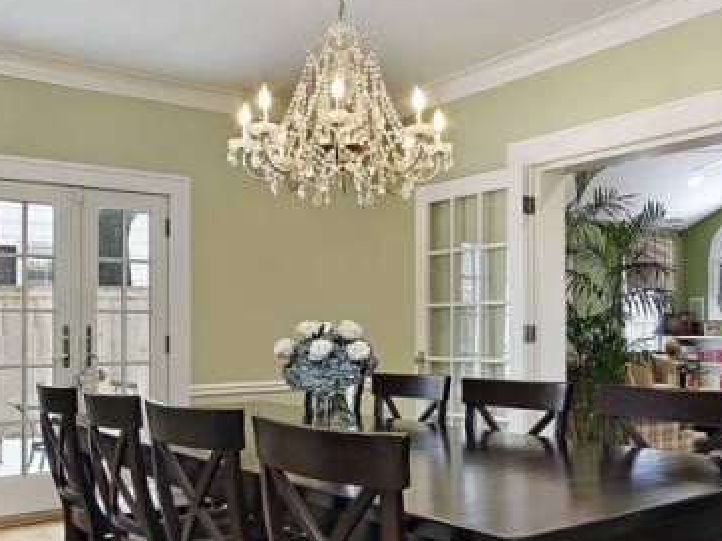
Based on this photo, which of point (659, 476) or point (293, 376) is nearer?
point (659, 476)

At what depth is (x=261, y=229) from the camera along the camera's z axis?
5.36 meters

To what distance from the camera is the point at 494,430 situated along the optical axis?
2.99m

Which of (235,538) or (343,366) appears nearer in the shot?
(235,538)

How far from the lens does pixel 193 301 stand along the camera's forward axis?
5.03 m

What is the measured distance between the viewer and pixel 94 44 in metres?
4.44

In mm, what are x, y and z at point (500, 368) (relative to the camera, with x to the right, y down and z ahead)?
(818, 591, 4775)

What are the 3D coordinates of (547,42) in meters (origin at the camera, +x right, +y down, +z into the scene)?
(0.98, -1.19, 4.48)

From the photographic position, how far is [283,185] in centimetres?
530

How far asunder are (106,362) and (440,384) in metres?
2.33

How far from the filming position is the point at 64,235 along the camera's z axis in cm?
464

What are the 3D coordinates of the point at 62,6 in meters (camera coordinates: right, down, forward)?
(-1.42, -1.23, 3.96)

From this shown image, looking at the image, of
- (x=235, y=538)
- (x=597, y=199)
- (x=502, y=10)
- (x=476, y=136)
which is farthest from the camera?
(x=597, y=199)

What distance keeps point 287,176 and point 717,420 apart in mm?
1779

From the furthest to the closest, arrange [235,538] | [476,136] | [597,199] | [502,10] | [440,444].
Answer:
[597,199]
[476,136]
[502,10]
[440,444]
[235,538]

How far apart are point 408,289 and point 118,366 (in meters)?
2.11

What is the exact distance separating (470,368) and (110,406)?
301 cm

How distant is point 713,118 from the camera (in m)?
3.78

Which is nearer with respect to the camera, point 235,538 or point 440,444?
point 235,538

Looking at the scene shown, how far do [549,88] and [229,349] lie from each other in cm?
245

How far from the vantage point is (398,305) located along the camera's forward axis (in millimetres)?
5794

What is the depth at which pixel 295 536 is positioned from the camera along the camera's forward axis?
7.80 ft

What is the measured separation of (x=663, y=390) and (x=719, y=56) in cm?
200
